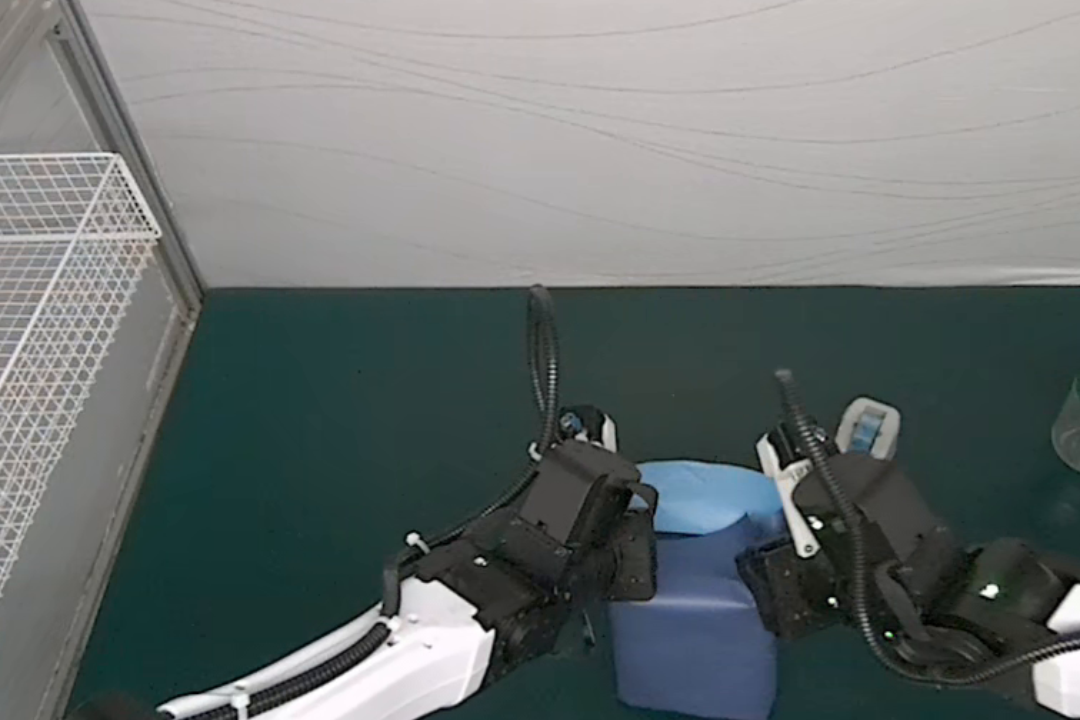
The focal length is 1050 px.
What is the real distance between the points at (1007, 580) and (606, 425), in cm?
33.7
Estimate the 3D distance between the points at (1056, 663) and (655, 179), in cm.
73.6
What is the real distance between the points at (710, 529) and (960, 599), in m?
0.320
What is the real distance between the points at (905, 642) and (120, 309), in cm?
59.8
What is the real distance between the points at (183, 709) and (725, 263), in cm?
87.3
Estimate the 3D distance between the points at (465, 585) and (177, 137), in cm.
72.6
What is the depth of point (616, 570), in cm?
77.3
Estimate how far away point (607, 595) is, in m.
0.747
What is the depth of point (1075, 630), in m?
0.546
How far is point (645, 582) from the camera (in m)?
0.781
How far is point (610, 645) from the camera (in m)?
0.861
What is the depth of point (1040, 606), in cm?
56.5
